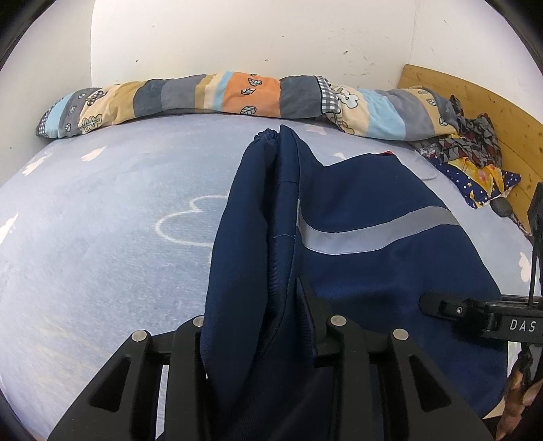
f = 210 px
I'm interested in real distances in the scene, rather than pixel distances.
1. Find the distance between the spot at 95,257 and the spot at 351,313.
roughly 246 millimetres
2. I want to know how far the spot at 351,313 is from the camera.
roughly 125 millimetres
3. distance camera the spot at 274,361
roughly 89 millimetres
